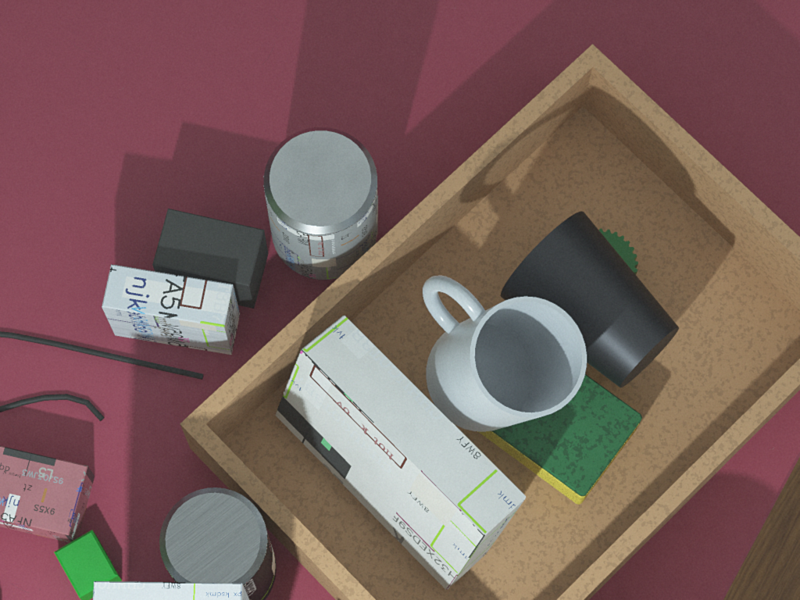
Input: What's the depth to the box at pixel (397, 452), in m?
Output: ~1.30 m.
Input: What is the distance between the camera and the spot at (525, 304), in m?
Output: ~1.29 m.
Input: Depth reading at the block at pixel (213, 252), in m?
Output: ~1.39 m.
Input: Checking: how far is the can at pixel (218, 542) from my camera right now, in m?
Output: ~1.27 m.
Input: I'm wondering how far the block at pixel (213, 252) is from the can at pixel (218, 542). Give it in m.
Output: ~0.22 m.
